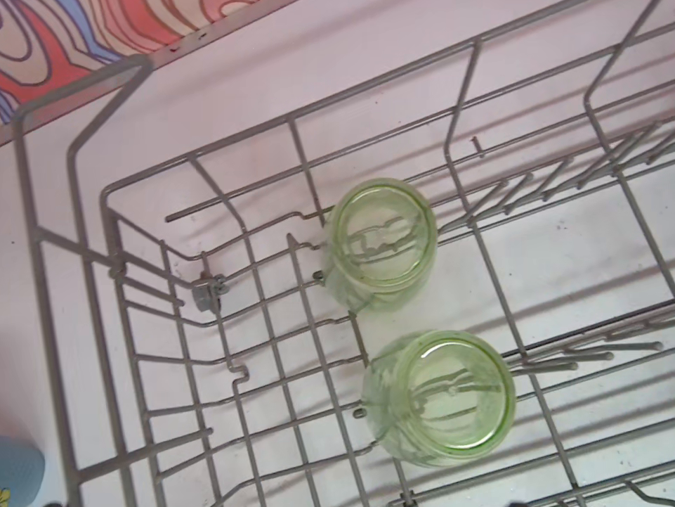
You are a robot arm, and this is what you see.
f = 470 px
**Question:** Which of these is closer to the viewer: the spot at column 395, row 366 or the spot at column 441, row 254?
A. the spot at column 395, row 366 B. the spot at column 441, row 254
**Answer:** A

**Question:** How far into the scene is the spot at column 560, row 129, counting from the camera?
A. 430 mm B. 638 mm
**Answer:** A

**Question:** How far does the camera sit from the spot at column 23, row 287?
A. 1162 mm B. 711 mm C. 435 mm
**Answer:** C

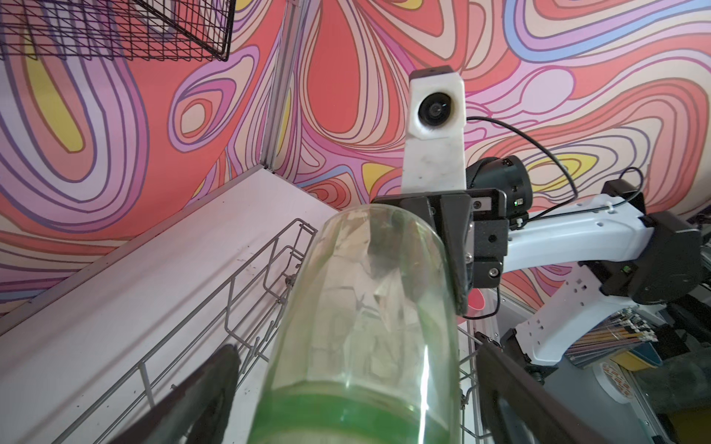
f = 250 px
**Question:** Which of these is closer to the viewer: the spot at column 578, row 227 or the spot at column 140, row 114?
A. the spot at column 140, row 114 B. the spot at column 578, row 227
**Answer:** B

**Question:** How far into the scene is the spot at column 591, row 381, counting from the camera?
A. 673 mm B. 370 mm C. 203 mm
**Answer:** A

**Question:** How far does the camera sit from the spot at column 388, row 33?
A. 326 mm B. 965 mm C. 561 mm
**Answer:** C

